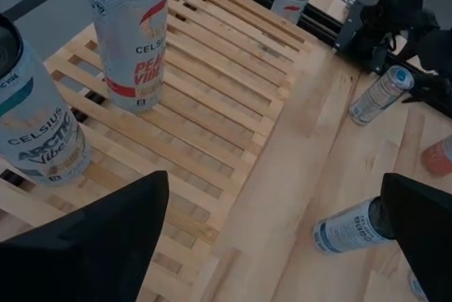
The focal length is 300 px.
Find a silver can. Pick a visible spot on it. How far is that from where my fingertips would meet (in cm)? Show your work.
Where the fingertips would meet: pixel (284, 189), depth ≈ 11.0 cm
Silver can: pixel (394, 83), depth ≈ 53.5 cm
Forward = object depth − fingertip depth = 53.5 − 11.0 = 42.5 cm
Right of the fingertips ≈ 23.6 cm
Down from the fingertips ≈ -11.3 cm
Distance = √(forward² + right² + down²) = √(42.5² + 23.6² + (-11.3)²) = 49.9 cm
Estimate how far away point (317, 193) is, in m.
0.541
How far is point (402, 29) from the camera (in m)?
0.592
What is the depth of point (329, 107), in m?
0.639
